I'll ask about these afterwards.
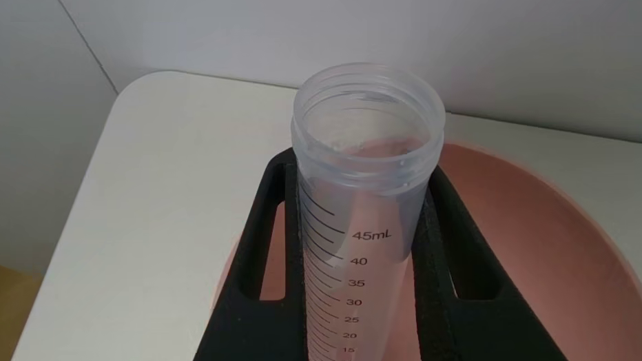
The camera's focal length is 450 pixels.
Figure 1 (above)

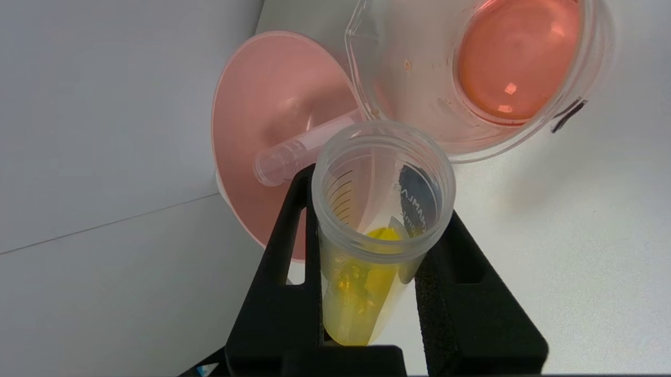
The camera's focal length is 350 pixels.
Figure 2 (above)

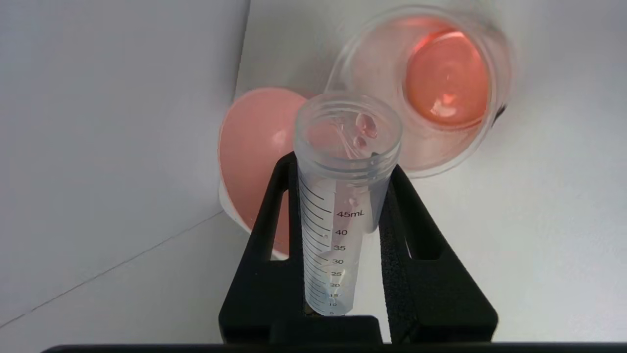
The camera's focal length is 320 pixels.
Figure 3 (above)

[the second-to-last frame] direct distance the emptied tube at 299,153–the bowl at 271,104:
4.9 centimeters
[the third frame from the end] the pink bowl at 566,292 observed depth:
17.7 centimeters
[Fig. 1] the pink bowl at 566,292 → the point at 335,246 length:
11.8 centimeters
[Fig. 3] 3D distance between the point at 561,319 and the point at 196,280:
46.6 centimeters
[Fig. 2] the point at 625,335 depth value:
19.8 centimeters
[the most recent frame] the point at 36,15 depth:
19.3 centimeters
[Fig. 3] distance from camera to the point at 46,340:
32.5 centimeters
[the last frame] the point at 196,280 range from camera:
50.8 centimeters
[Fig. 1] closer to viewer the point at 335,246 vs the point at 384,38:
the point at 335,246
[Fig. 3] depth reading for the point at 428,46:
23.2 centimeters
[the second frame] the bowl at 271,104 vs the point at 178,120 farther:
the point at 178,120
